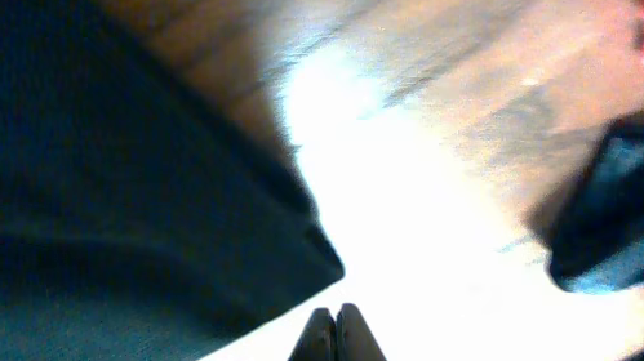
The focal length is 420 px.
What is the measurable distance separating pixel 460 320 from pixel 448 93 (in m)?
0.085

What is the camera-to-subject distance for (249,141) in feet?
0.243

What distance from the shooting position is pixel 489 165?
94 mm

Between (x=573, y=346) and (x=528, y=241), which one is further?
(x=573, y=346)

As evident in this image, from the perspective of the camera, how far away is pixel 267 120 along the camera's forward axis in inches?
2.87

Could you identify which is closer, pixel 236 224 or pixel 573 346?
pixel 236 224

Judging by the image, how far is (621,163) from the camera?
0.099 m

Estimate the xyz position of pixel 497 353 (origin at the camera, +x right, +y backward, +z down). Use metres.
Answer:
(0.068, -0.158, 0.067)

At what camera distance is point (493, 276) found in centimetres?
12.3

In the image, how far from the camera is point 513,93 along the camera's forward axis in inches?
3.28

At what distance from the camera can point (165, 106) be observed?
0.065 meters

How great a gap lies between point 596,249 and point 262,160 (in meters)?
0.086

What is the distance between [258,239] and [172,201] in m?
0.019

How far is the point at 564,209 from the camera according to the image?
0.367 feet

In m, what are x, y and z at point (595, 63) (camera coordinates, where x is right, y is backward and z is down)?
(0.056, -0.084, -0.024)

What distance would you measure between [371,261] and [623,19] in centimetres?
7.3

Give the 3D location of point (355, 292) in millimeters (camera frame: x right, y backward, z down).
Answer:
(9, -109, 29)

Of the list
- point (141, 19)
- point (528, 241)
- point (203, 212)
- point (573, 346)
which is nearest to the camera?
point (141, 19)

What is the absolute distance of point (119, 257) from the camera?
0.080 m

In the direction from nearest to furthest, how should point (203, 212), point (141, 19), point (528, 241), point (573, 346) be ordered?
point (141, 19) → point (203, 212) → point (528, 241) → point (573, 346)

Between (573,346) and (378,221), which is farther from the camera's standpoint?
(573,346)

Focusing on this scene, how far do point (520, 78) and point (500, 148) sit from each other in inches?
0.65
